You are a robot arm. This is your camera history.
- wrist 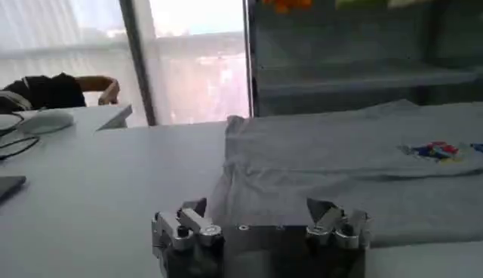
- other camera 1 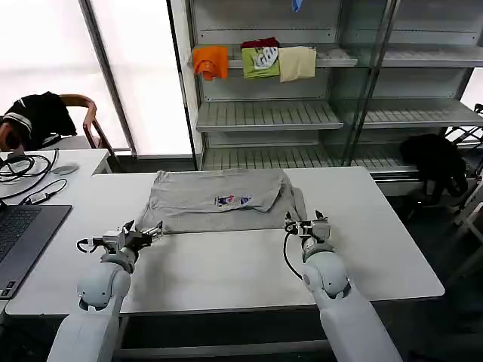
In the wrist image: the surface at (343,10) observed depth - 1239 mm
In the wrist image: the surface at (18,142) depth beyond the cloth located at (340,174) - 175 mm
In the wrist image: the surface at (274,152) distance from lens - 375 mm
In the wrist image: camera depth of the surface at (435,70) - 1103 mm
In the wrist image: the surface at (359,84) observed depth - 1005 mm
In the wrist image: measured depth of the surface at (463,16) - 1073 mm
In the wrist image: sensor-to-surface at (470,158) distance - 321 mm
